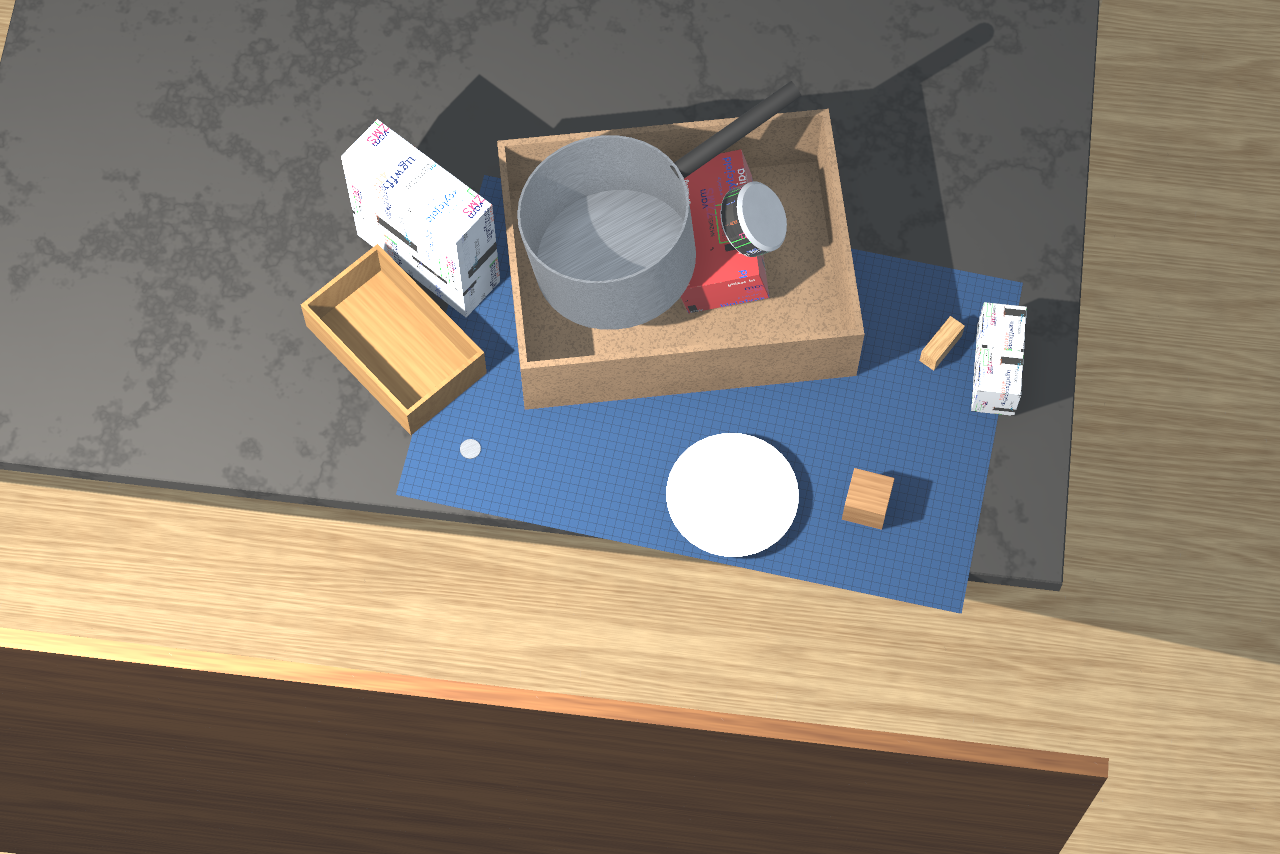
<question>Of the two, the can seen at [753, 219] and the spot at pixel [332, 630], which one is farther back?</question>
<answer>spot at pixel [332, 630]</answer>
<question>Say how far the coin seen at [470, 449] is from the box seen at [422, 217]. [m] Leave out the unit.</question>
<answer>0.29</answer>
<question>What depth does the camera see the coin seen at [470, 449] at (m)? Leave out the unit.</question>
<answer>3.13</answer>
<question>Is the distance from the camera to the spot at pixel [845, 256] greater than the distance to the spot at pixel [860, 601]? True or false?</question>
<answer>False.</answer>
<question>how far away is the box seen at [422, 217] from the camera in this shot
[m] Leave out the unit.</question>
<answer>3.02</answer>
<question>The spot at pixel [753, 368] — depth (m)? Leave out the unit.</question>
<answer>3.11</answer>
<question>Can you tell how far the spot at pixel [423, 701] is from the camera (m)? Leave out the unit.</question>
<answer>2.66</answer>
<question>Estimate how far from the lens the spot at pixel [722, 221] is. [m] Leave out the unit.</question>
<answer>3.09</answer>
